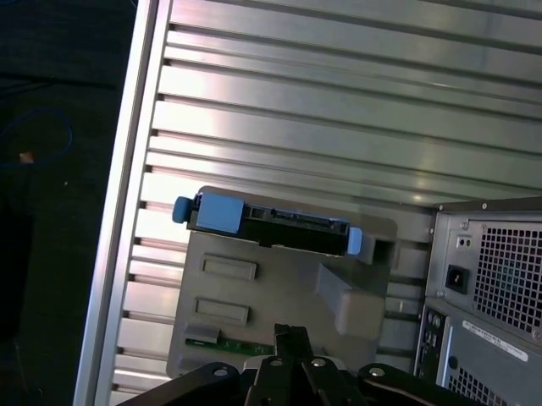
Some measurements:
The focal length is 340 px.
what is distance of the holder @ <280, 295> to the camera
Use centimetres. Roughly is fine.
35
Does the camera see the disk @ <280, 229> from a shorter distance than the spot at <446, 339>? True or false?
True.
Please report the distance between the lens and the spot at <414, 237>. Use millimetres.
366
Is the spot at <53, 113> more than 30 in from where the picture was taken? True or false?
True.
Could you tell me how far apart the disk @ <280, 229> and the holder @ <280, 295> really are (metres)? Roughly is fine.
0.17
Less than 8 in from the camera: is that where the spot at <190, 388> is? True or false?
True.
